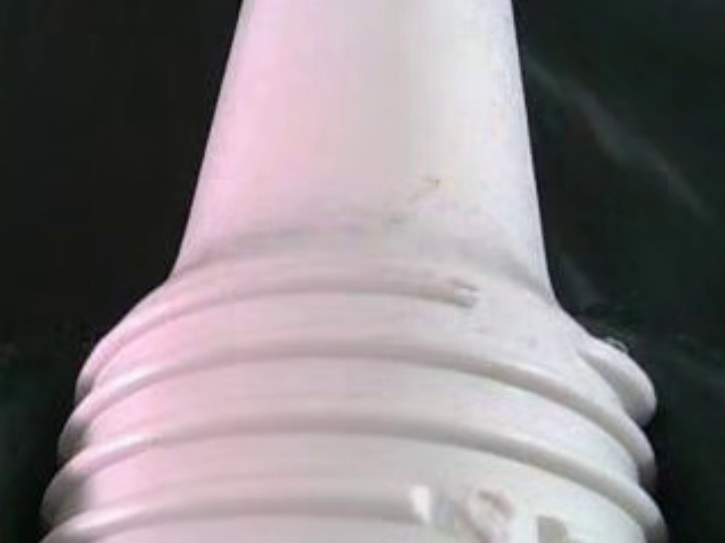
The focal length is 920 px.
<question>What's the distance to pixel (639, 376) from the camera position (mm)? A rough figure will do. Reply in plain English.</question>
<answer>Looking through the camera, pixel (639, 376) is about 73 mm away.</answer>
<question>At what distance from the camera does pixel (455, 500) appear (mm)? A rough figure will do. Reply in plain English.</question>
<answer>From the lens, pixel (455, 500) is about 58 mm away.</answer>
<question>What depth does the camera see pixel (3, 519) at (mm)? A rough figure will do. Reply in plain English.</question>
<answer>Looking through the camera, pixel (3, 519) is about 62 mm away.</answer>
